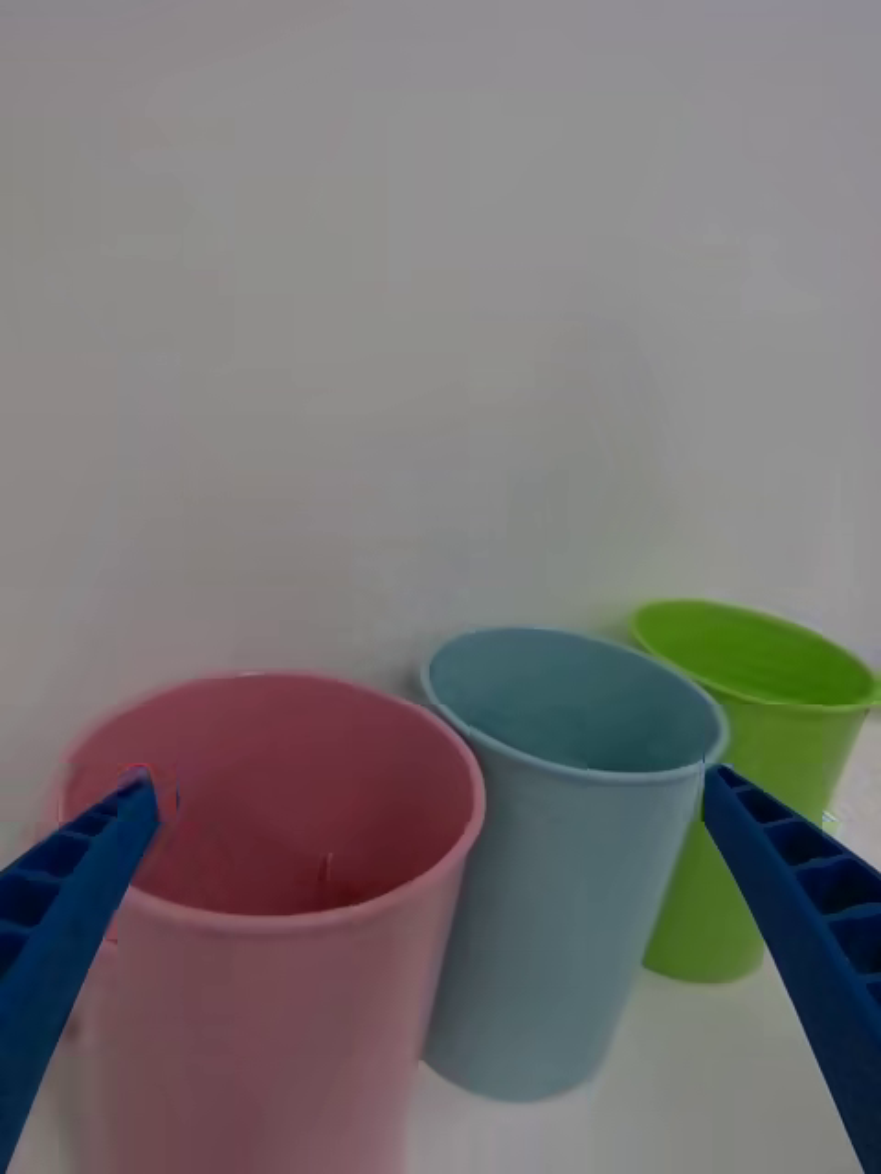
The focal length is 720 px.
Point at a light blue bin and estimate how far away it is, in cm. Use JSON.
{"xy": [551, 918], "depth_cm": 35.2}
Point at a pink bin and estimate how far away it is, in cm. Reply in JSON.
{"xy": [257, 991], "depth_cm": 23.0}
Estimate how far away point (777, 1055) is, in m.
0.446
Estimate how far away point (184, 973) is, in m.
0.227
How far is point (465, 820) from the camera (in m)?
0.292
